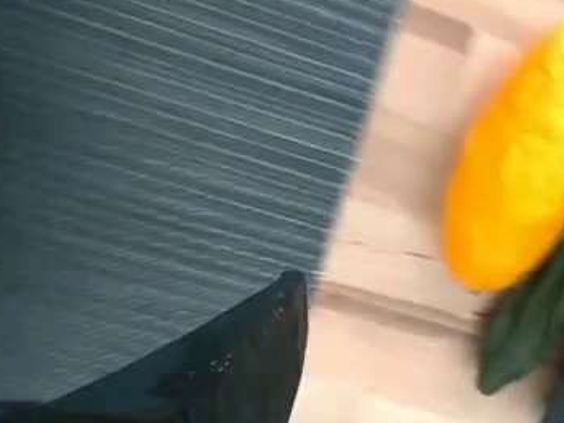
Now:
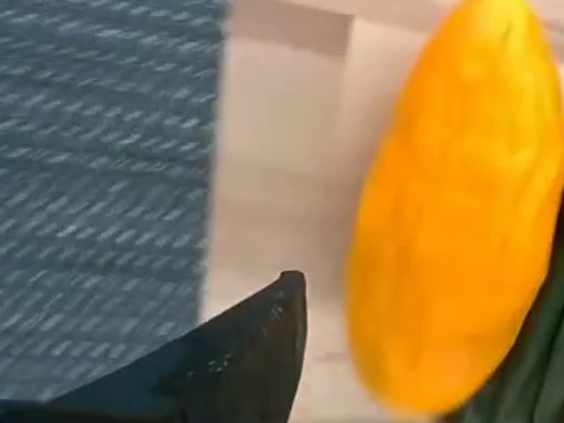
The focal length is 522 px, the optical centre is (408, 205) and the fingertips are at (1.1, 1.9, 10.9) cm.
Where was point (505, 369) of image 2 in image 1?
[535, 281]
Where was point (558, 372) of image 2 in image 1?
out of view
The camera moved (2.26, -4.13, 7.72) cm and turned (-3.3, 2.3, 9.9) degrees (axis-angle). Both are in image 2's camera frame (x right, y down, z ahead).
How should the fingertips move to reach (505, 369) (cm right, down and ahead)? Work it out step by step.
Same point in image 1: (535, 281)
Lens distortion: small
Without the rotation = (535, 281) rotated by (3.3, -2.3, -9.9) degrees = (521, 229)
Shift in y = 229 − 369 = -140 px
Pixels from centre = 229 − 205 = 24 px
Depth = (focal length × move down − pixels from centre × move ahead) ÷ shift = (522 × (-4.13) − 24 × 7.72) ÷ (-140) = (-2155.86 − 185.28) ÷ (-140) = -2341.14 ÷ (-140) = 16.7 cm
Right of the camera = (x − centre x) × depth ÷ focal length = (505 − 408) × 16.7 ÷ 522 = 3.1 cm
Down from the camera = (y − centre y) × depth ÷ focal length = (369 − 205) × 16.7 ÷ 522 = 5.2 cm
From the fingertips = (right, down, depth) − fingertips = (3.1, 5.2, 16.7) − (1.1, 1.9, 10.9) = (2.0, 3.3, 5.8) cm
Is that point where the fingertips would close? no
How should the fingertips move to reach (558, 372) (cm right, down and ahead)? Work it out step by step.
Same point in image 1: out of view, so can't triangulate
Estimated depth ≈ 15.9 cm
Right of the camera = (x − centre x) × depth ÷ focal length = (558 − 408) × 15.9 ÷ 522 = 4.6 cm
Down from the camera = (y − centre y) × depth ÷ focal length = (372 − 205) × 15.9 ÷ 522 = 5.1 cm
From the fingertips = (right, down, depth) − fingertips = (4.6, 5.1, 15.9) − (1.1, 1.9, 10.9) = (3.5, 3.2, 5.0) cm
Is that point where the fingertips would close? no
